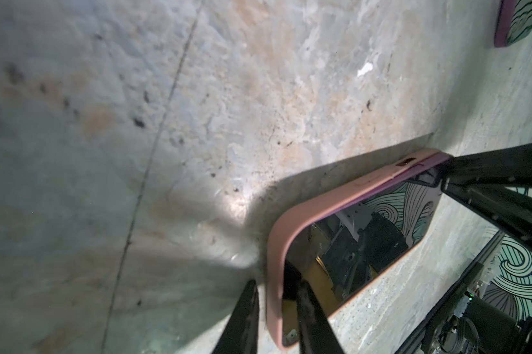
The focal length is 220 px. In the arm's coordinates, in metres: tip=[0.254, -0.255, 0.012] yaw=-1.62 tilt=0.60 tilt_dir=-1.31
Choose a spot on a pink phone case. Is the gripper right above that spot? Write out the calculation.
Pink phone case: pixel (344, 196)
Spot straight below the gripper: (274, 292)
Gap right in the image ~ 0.032 m
Gap up in the image ~ 0.038 m
Image right, in the arm's axes = (cos(yaw), sin(yaw)) = (cos(-1.62), sin(-1.62)) = (-0.049, -0.999)
Image up, in the arm's axes = (-sin(yaw), cos(yaw)) = (0.999, -0.049)
Move = gap right * image right + gap up * image up = 0.032 * (-0.049, -0.999) + 0.038 * (0.999, -0.049) = (0.036, -0.034) m
Target = tip + move = (0.254, -0.255) + (0.036, -0.034) = (0.290, -0.289) m
Length of the move = sqrt(0.036**2 + (-0.034)**2) = 0.050 m
Lined up (within 0.02 m)? 0.050 >= 0.02, so no
